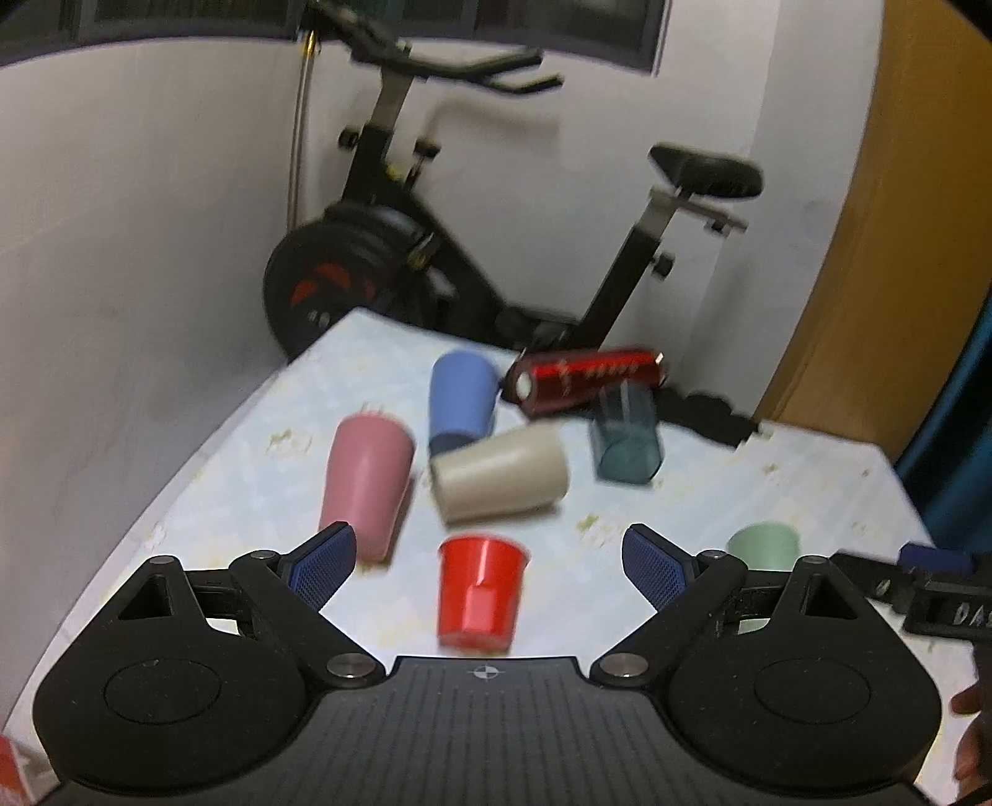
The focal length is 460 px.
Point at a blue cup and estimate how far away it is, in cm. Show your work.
Location: (463, 379)
Edge pixels: (429, 403), (494, 403)
Size in pixels = 494 - 429 = 65 px
Real size ≈ 6.3 cm
Distance from the camera = focal length × real size / size in pixels = 460 × 6.3 / 65 = 44.6 cm
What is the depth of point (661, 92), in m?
0.82
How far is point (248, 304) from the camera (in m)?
1.06
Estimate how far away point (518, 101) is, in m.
0.92
